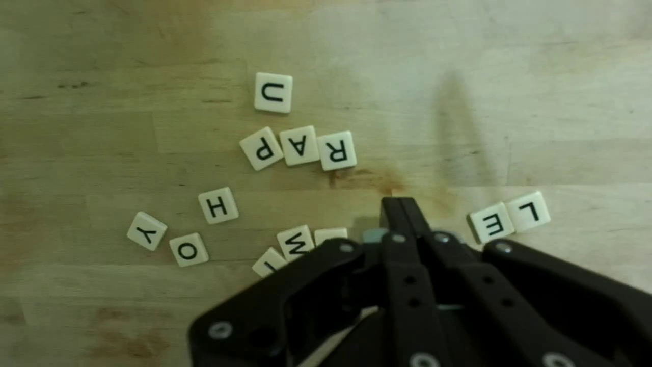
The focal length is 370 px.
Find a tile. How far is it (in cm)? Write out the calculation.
Position in the image: (261, 147)
Endpoints: (253, 133), (270, 164)
Apparent size = √((270 - 253)² + (164 - 133)²) = 35 px
Real size ≈ 1.9 cm
Depth = focal length × real size / apparent size = 370 × 1.9 / 35 = 20.1 cm
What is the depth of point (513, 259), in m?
0.114
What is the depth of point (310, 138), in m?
0.197
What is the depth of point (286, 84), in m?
0.190
